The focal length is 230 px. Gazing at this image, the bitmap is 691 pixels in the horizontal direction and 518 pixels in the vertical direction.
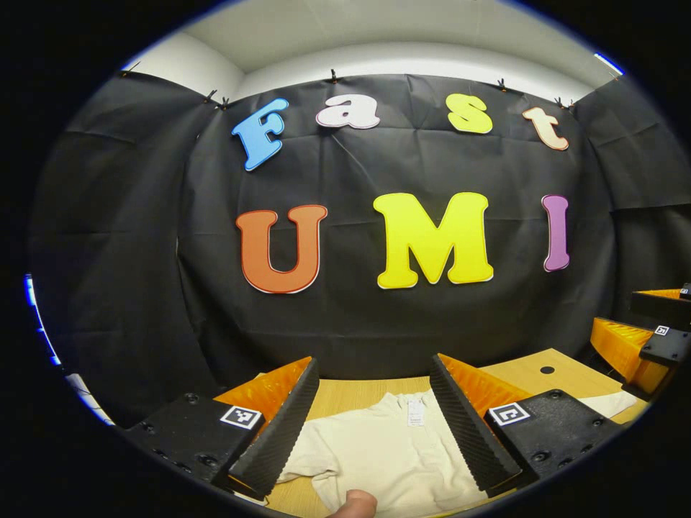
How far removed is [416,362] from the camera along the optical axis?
24.17 inches

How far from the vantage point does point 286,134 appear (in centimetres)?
69.0

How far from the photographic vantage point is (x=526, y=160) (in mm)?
557

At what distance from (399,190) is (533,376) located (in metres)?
0.76

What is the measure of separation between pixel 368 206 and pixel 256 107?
71.6 cm

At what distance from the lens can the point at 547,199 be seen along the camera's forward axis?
1.711ft

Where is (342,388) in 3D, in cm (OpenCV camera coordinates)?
(-2.3, 44.4, 59.8)

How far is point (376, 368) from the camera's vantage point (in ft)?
2.07

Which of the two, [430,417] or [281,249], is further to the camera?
[281,249]

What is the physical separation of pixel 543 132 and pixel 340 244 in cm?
97.9

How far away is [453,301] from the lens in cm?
58.7

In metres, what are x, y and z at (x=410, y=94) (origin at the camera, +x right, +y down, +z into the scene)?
(0.218, -0.724, 0.641)

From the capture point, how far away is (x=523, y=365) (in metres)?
0.50

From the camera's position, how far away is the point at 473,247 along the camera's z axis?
0.57 meters

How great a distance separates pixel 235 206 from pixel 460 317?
82.7cm

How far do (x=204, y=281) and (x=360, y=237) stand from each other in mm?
547

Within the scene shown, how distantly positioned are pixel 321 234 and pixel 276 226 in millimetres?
149

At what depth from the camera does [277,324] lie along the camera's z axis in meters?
0.67

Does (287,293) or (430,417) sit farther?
(287,293)

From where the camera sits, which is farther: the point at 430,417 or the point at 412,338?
the point at 412,338

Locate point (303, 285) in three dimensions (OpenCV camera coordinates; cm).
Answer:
(-12.5, 8.9, 66.6)
